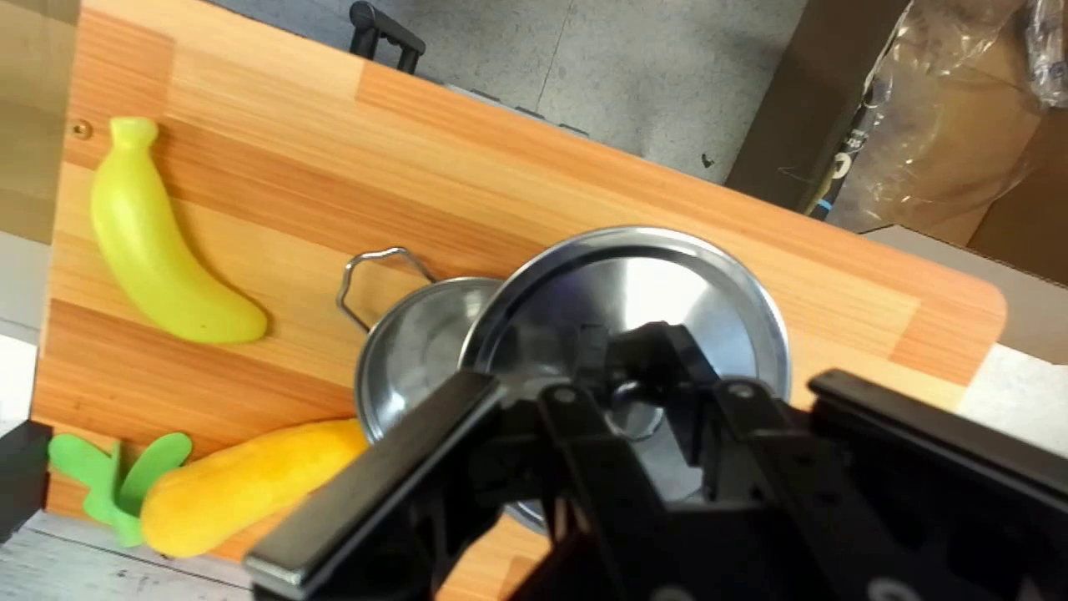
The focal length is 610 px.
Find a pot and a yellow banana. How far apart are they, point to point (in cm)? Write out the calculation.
Pot: pixel (410, 356), depth ~ 26.7 cm
Yellow banana: pixel (187, 301), depth ~ 24.1 cm
Offset in the image plane ~ 8.6 cm
Depth offset = 26.7 - 24.1 = 2.6 cm
Distance = sqrt(offset in the image plane**2 + depth offset**2) = sqrt(8.6**2 + 2.6**2) = 9.0 cm
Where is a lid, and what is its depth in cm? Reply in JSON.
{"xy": [621, 278], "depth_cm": 17.4}
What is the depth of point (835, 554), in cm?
7.5
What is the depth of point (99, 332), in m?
0.27
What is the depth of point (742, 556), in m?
0.08
